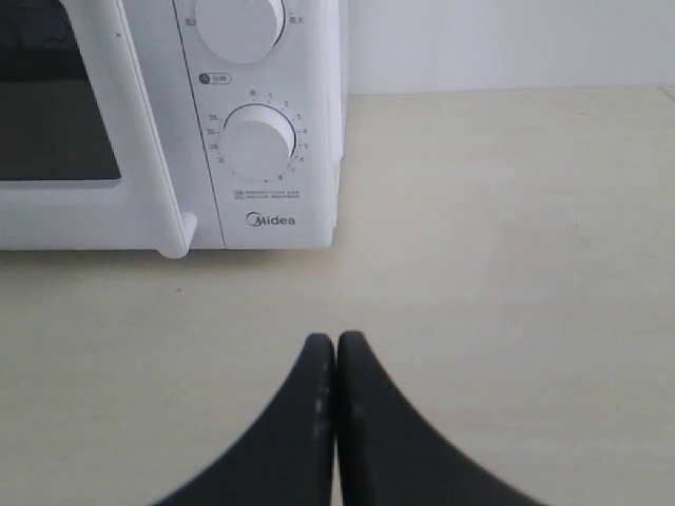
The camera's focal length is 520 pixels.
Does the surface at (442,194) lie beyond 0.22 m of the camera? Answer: yes
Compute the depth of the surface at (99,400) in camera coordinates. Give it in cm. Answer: Roughly 31.2 cm.
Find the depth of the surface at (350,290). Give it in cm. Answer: The depth is 37.7 cm.
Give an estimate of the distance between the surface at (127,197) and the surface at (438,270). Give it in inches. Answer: Approximately 9.1 in.
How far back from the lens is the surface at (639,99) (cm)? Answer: It's 61.5 cm away.
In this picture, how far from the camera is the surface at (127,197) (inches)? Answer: Looks like 14.4 in.
